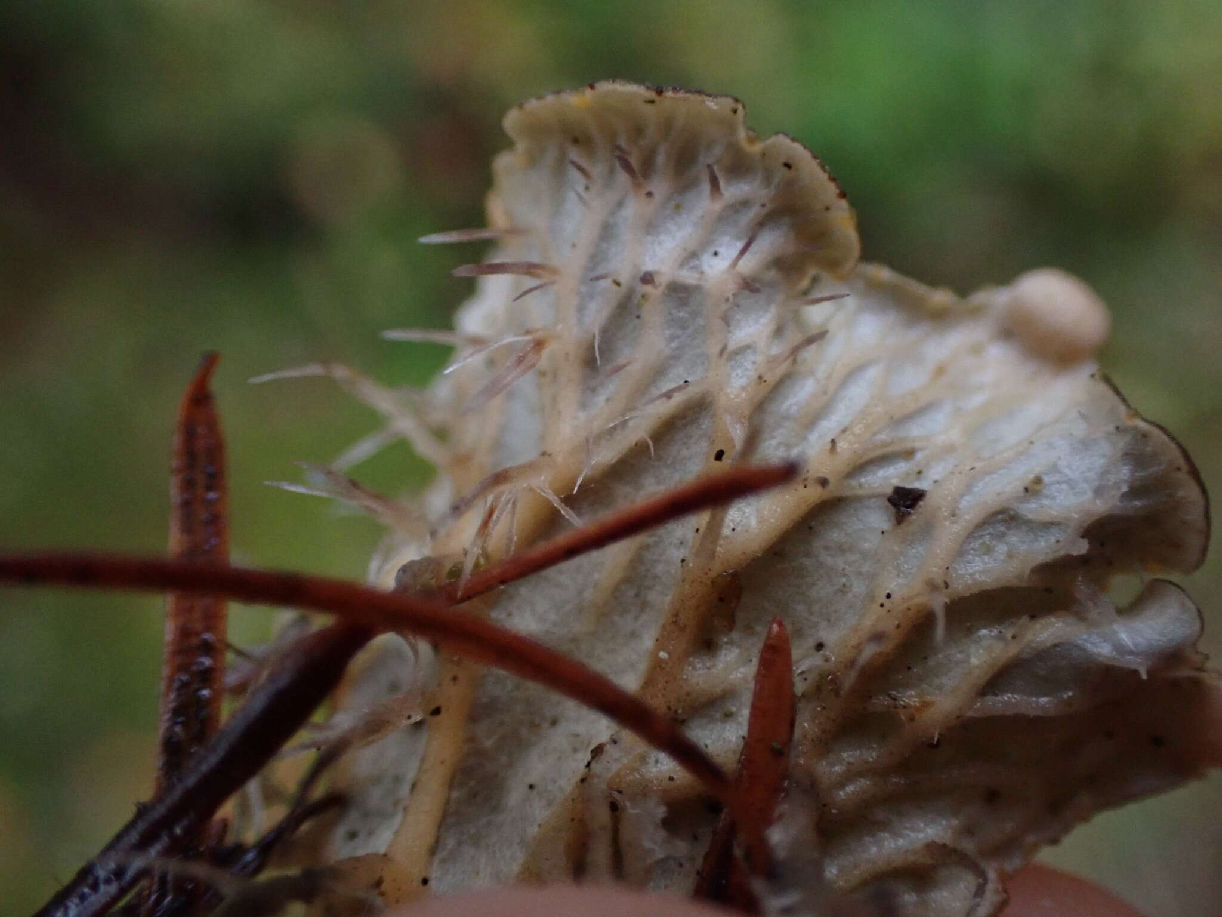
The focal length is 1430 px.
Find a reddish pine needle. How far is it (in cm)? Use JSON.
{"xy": [193, 610], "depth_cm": 3.6}
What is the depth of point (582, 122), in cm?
3.7
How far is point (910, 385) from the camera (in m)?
0.037
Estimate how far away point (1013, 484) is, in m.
0.035
